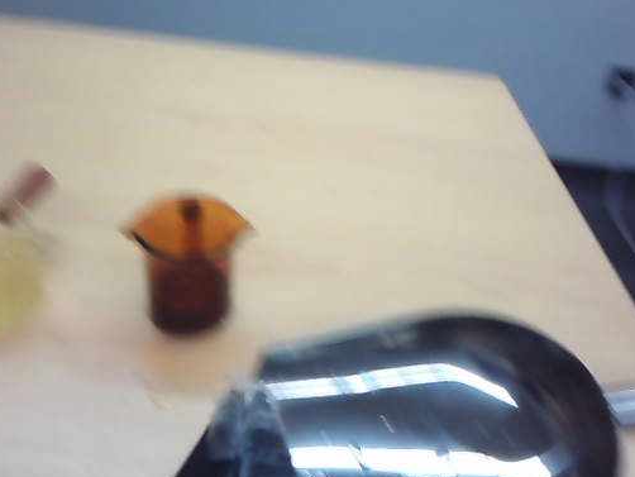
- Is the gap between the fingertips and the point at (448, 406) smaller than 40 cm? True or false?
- true
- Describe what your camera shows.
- A pale wood-toned tabletop fills most of the view, with a small amber cup-like container standing on it and a blurry yellowish object at the left edge. A large, shiny black object with bright reflections takes up the lower right. Behind the table is a plain blue-grey background.
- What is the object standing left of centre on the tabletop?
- It's a small amber-brown, see-through container that looks like a cup with a flared rim.
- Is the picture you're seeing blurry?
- Yes, it's blurry.
